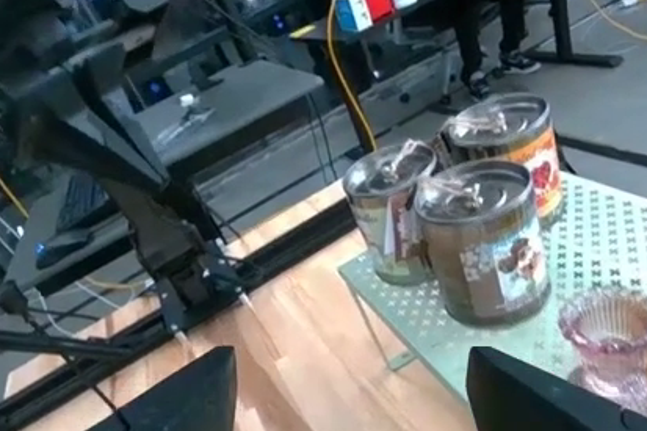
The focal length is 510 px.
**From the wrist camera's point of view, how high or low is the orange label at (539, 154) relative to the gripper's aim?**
Up: 0.9 cm.

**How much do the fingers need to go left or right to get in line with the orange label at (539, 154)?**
Right: 15.6 cm.

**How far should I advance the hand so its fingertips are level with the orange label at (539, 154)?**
28.8 cm.

